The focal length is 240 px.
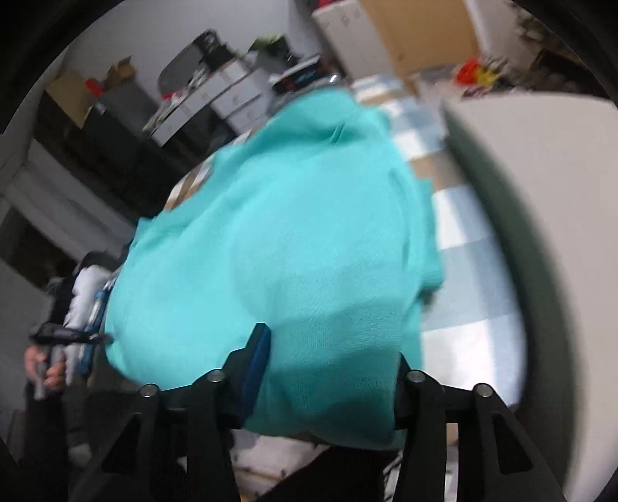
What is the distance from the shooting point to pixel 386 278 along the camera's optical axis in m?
0.095

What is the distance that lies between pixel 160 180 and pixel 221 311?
87.83 inches

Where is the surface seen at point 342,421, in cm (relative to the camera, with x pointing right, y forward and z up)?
(1.0, 7.6, -5.7)

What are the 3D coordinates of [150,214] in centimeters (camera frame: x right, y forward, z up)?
(-191.5, 222.4, 62.9)

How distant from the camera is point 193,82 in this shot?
3.739ft

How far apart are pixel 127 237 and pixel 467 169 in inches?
142.73

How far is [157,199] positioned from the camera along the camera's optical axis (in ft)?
6.281

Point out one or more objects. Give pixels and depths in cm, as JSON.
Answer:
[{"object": "sweater", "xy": [290, 232], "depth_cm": 13.2}, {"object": "checked cover", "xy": [464, 247], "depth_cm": 14.8}]

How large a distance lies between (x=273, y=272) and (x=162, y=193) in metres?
2.360

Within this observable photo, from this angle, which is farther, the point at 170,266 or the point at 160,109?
the point at 160,109

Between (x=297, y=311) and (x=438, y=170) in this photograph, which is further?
(x=438, y=170)

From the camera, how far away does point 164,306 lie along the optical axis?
14.8 cm

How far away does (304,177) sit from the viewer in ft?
0.508

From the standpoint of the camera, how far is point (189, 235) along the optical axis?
17.1cm

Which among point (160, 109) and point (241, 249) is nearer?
point (241, 249)

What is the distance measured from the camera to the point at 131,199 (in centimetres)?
201.3

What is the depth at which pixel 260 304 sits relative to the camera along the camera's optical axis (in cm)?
12.3

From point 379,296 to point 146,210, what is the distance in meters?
2.940
